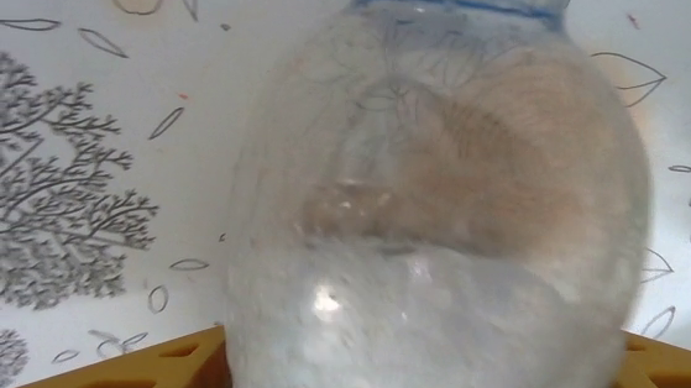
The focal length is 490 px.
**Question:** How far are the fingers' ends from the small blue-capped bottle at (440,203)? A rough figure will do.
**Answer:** 4 centimeters

